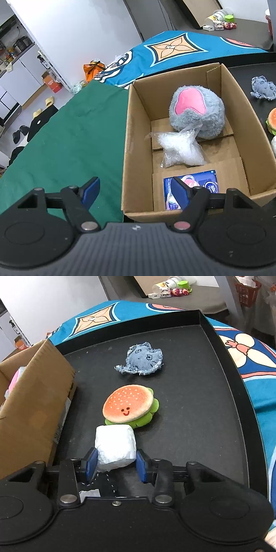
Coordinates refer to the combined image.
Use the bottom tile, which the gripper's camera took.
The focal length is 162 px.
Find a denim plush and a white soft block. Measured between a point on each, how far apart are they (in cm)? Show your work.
Denim plush: pixel (140, 359), depth ≈ 22.0 cm
White soft block: pixel (115, 447), depth ≈ 12.9 cm
Offset across the image ≈ 11.0 cm
Depth offset = 22.0 − 12.9 = 9.1 cm
Distance = √(offset across the image² + depth offset²) = √(11.0² + 9.1²) = 14.3 cm
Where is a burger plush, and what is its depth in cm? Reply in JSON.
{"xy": [129, 404], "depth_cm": 16.5}
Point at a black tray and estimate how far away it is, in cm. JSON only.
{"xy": [210, 404], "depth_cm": 16.5}
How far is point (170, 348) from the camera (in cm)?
24.0
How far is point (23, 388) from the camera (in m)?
0.149
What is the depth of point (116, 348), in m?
0.291
